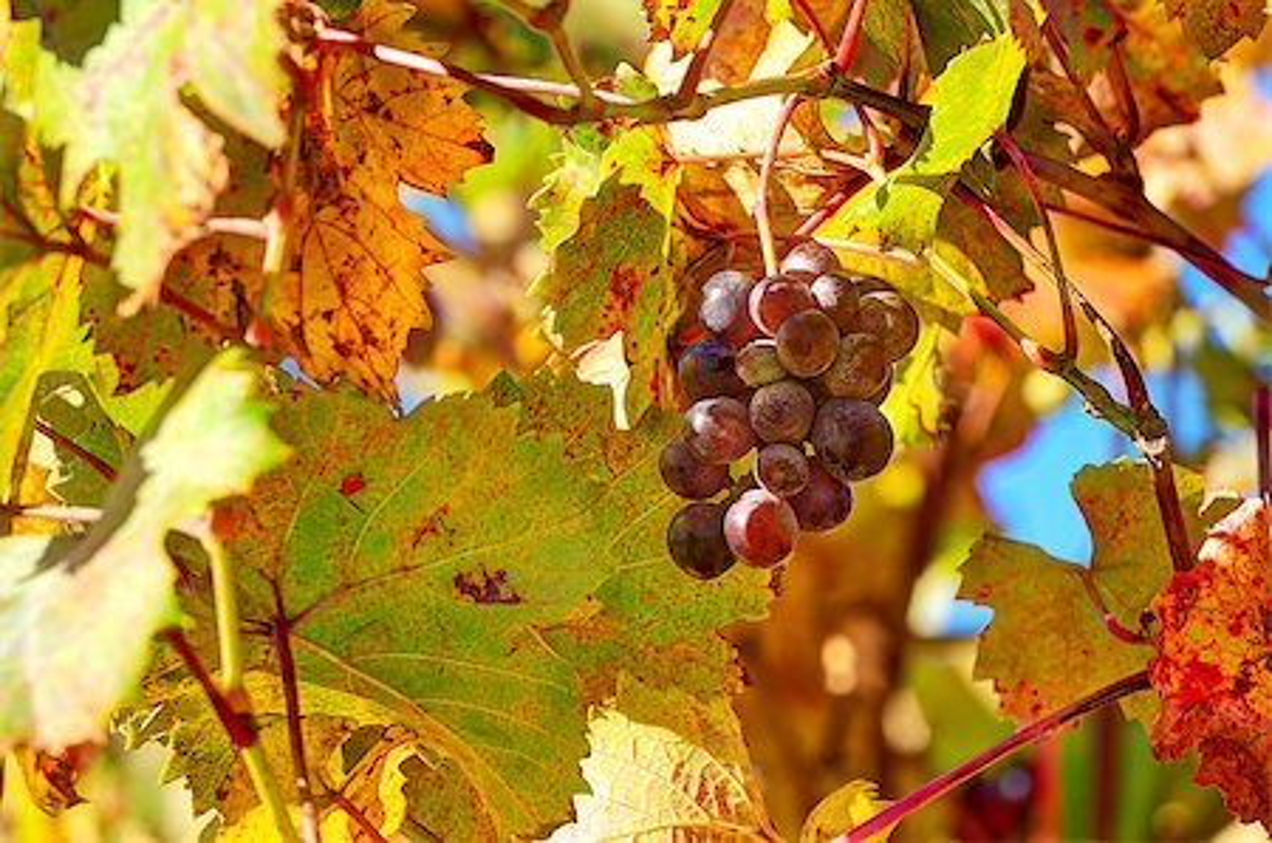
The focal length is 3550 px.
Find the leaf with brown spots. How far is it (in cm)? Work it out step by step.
Pixel: (1058, 601)
Edges: (999, 705), (1177, 471)
Size in the image = sqrt((1177 - 999)**2 + (705 - 471)**2) = 294 px
Physical size ~ 7.4 cm
Depth = focal length * physical size / size in the image = 3550 * 7.4 / 294 = 89.4 cm
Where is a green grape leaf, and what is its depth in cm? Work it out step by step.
Pixel: (934, 173)
Edges: (888, 278), (1004, 35)
Size in the image = sqrt((1004 - 888)**2 + (278 - 35)**2) = 269 px
Physical size ~ 5.6 cm
Depth = focal length * physical size / size in the image = 3550 * 5.6 / 269 = 73.9 cm
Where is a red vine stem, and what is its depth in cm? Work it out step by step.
Pixel: (1050, 241)
Edges: (1004, 131), (1075, 355)
Size in the image = sqrt((1075 - 1004)**2 + (355 - 131)**2) = 235 px
Physical size ~ 5.2 cm
Depth = focal length * physical size / size in the image = 3550 * 5.2 / 235 = 78.6 cm
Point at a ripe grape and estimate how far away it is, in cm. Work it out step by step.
Pixel: (761, 530)
Edges: (739, 499), (784, 558)
Size in the image = sqrt((784 - 739)**2 + (558 - 499)**2) = 74 px
Physical size ~ 1.5 cm
Depth = focal length * physical size / size in the image = 3550 * 1.5 / 74 = 72.0 cm
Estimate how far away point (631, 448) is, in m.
0.808
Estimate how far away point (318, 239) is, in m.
0.762
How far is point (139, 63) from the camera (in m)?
0.649
